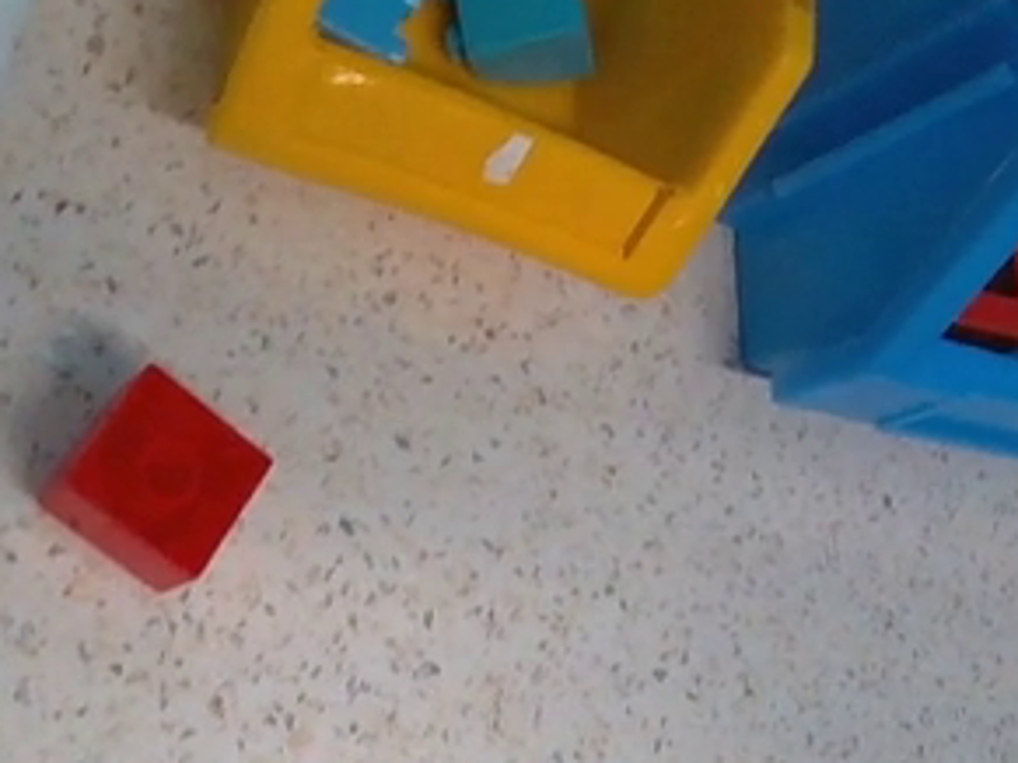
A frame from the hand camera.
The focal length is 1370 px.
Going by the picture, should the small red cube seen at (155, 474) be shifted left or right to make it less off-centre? right
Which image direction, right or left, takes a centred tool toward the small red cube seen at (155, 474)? left
